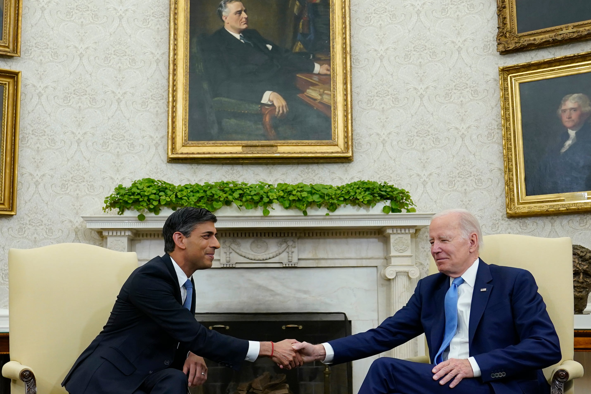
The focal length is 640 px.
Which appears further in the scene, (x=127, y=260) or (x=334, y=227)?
(x=334, y=227)

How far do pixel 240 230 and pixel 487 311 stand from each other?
2548 millimetres

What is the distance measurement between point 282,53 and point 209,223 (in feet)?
9.65

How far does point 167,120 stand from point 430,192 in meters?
2.29

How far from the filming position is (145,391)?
2.69 metres

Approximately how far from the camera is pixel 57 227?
517 centimetres

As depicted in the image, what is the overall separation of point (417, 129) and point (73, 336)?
3457 millimetres

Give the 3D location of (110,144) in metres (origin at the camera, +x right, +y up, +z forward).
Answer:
(-1.56, 0.44, 5.36)

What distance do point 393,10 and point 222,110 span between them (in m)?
1.72

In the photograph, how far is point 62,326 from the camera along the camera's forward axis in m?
3.05

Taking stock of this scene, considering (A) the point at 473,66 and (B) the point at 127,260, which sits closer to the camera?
(B) the point at 127,260

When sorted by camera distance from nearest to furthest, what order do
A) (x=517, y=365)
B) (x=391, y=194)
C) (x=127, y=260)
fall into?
(x=517, y=365)
(x=127, y=260)
(x=391, y=194)

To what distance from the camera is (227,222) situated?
4869mm

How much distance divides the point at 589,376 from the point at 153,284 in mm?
3681

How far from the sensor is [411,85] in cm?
557

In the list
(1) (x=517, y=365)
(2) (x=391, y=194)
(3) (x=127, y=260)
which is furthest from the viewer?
(2) (x=391, y=194)

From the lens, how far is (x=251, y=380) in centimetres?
481

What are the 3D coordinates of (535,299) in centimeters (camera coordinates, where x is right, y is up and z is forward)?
(107, -46, 291)

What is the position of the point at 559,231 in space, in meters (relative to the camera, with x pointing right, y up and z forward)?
(2.08, -0.27, 5.15)

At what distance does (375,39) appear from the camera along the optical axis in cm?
565

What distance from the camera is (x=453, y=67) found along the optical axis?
5556 mm

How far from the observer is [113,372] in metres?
2.69
